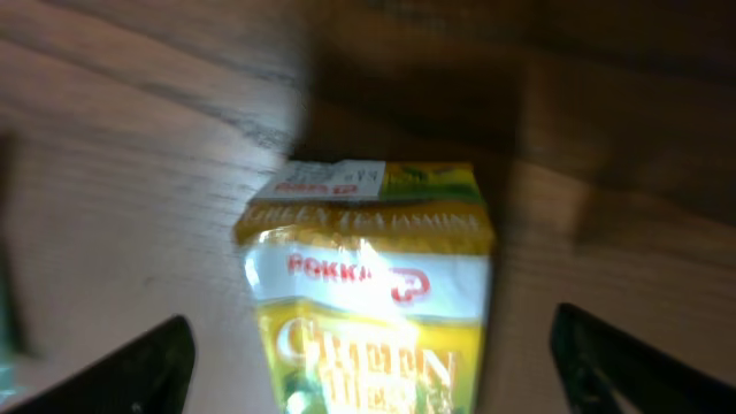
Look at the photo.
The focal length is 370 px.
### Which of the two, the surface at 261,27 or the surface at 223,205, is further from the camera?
I'd go with the surface at 223,205.

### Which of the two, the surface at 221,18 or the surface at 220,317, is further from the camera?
I'd go with the surface at 220,317.

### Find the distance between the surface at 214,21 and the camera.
9.3cm, roughly.

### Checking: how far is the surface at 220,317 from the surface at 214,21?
I'd say 10.7cm.

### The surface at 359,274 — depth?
I'd estimate 7.7cm.

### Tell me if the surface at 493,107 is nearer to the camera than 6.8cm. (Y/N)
N.

